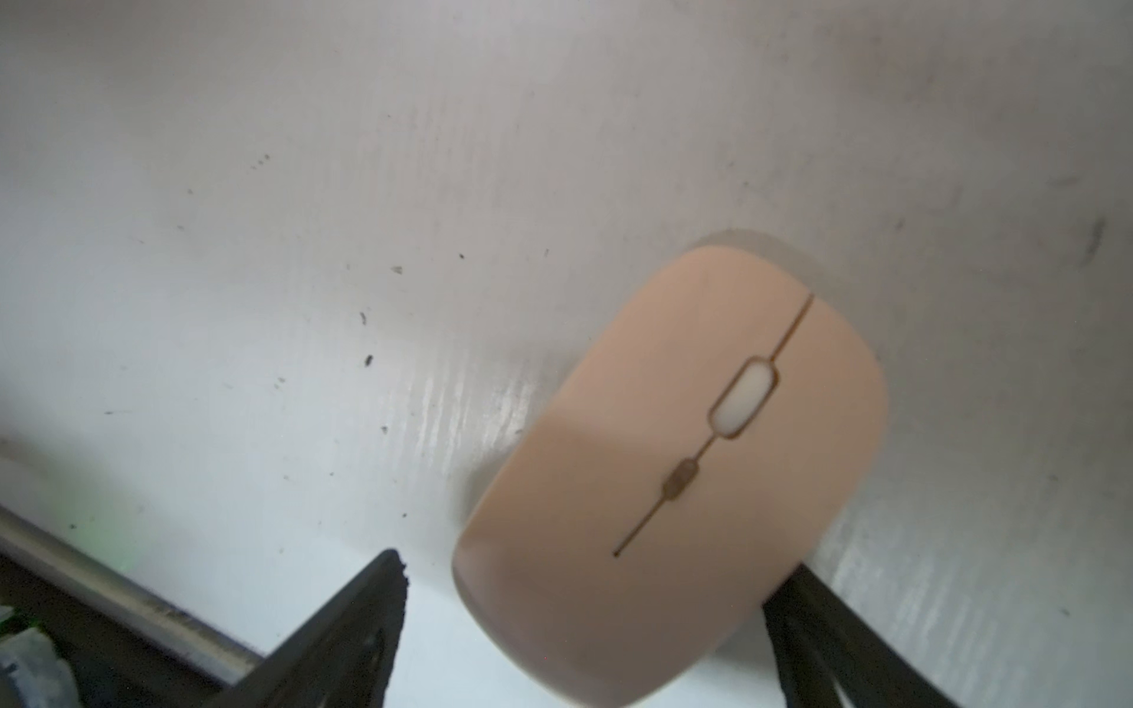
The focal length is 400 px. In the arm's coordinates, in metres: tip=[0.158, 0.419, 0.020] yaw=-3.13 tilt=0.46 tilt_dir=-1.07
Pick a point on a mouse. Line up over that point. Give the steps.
Mouse: pixel (682, 473)
Going straight down, the gripper lands at: (576, 558)
Error right in the picture: about 0.025 m
Error up in the picture: about 0.025 m
Picture right, in the arm's axes = (cos(yaw), sin(yaw)) = (cos(-3.13), sin(-3.13)) = (-1.000, -0.012)
Picture up, in the arm's axes = (-sin(yaw), cos(yaw)) = (0.012, -1.000)
Move = error right * picture right + error up * picture up = 0.025 * (-1.000, -0.012) + 0.025 * (0.012, -1.000) = (-0.025, -0.025) m
New position = tip + move = (0.158, 0.419) + (-0.025, -0.025) = (0.133, 0.394) m
Distance to move = sqrt((-0.025)^2 + (-0.025)^2) = 0.035 m
Lined up already (within 0.02 m)? 0.035 >= 0.02, so no
